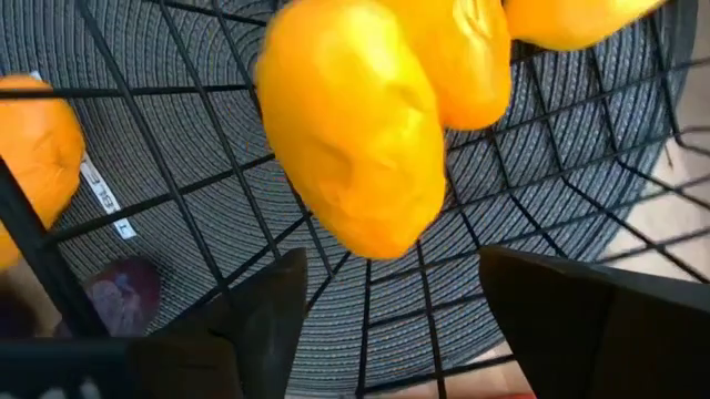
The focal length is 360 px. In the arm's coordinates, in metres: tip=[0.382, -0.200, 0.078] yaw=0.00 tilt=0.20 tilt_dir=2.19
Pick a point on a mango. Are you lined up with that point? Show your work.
Mango: at (366, 145)
Spot straight below the gripper: (399, 240)
Offset right in the picture ≈ -0.010 m
Offset up in the picture ≈ 0.035 m
Picture right, in the arm's axes = (cos(yaw), sin(yaw)) = (cos(0.00), sin(0.00)) = (1.000, 0.000)
Picture up, in the arm's axes = (-sin(yaw), cos(yaw)) = (0.000, 1.000)
Move = offset right · picture right + offset up · picture up = -0.010 · (1.000, 0.000) + 0.035 · (0.000, 1.000) = (-0.010, 0.035) m
New position = tip + move = (0.382, -0.200) + (-0.010, 0.035) = (0.372, -0.165) m
Distance to move = √((-0.010)² + 0.035²) = 0.036 m
Lined up (within 0.02 m)? 0.036 ≥ 0.02, so no
